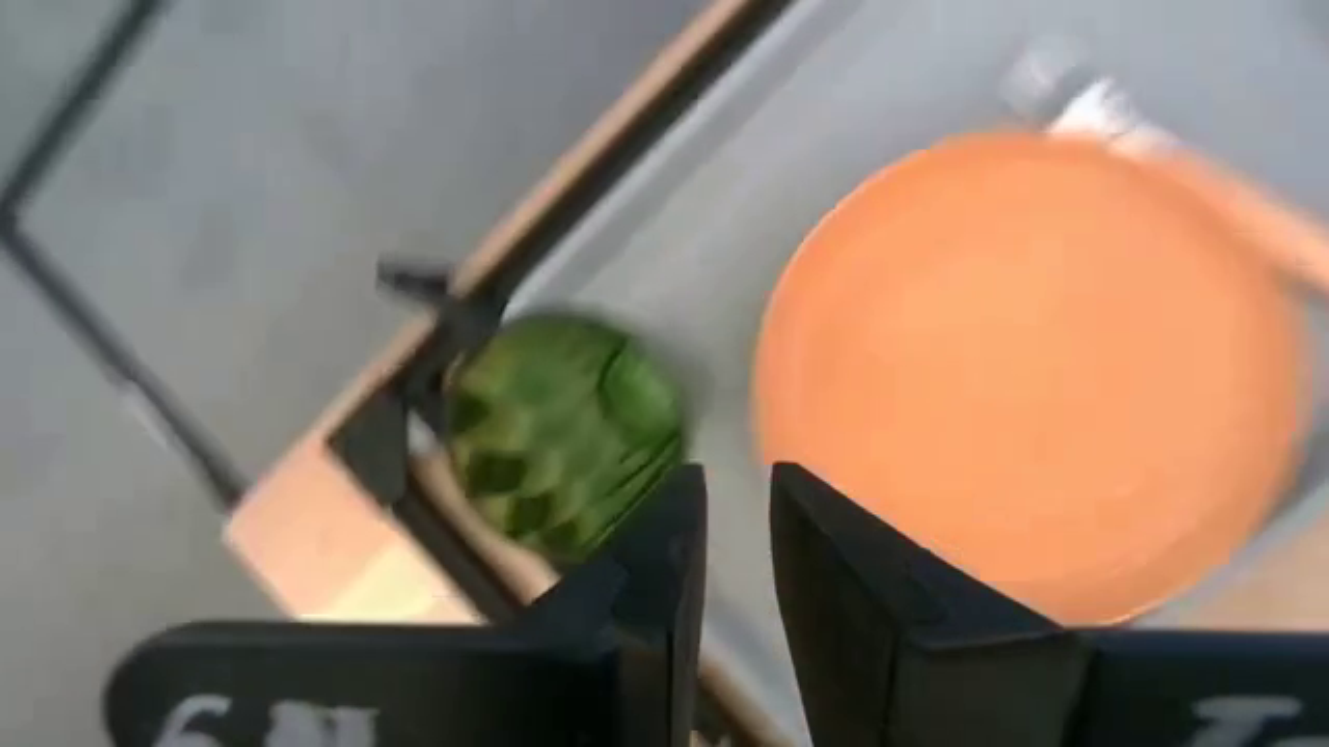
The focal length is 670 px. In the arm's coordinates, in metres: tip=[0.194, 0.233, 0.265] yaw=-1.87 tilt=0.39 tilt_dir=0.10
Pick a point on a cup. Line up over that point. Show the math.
Cup: at (565, 432)
Going straight down, the gripper lands at: (767, 419)
Error right in the image ≈ -0.111 m
Error up in the image ≈ -0.007 m
Image right, in the arm's axes = (cos(yaw), sin(yaw)) = (cos(-1.87), sin(-1.87)) = (-0.295, -0.956)
Image up, in the arm's axes = (-sin(yaw), cos(yaw)) = (0.956, -0.295)
Move = error right · image right + error up · image up = -0.111 · (-0.295, -0.956) + (-0.007) · (0.956, -0.295) = (0.026, 0.108) m
New position = tip + move = (0.194, 0.233) + (0.026, 0.108) = (0.220, 0.341) m
Distance to move = √(0.026² + 0.108²) = 0.111 m
Lined up to begin with (within 0.02 m)? 0.111 ≥ 0.02, so no
